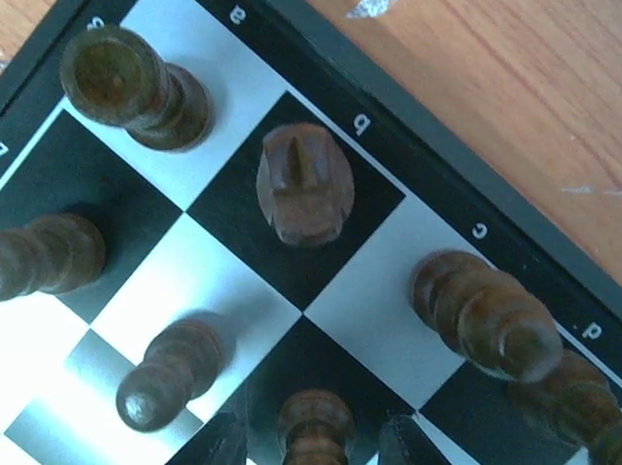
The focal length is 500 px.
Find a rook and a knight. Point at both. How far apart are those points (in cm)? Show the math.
Rook: pixel (132, 86), depth: about 6.9 cm
Knight: pixel (304, 185), depth: about 6.4 cm
Gap in the image plane: about 2.8 cm
Depth gap = 6.9 - 6.4 = 0.5 cm
Distance = sqrt(gap in the image plane^2 + depth gap^2) = sqrt(2.8^2 + 0.5^2) = 2.8 cm
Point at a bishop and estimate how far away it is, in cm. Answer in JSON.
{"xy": [485, 317], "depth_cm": 6.6}
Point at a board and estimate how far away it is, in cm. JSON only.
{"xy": [222, 265], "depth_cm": 10.2}
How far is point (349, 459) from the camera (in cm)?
10.6
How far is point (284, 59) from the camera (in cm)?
9.7
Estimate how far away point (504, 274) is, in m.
0.076
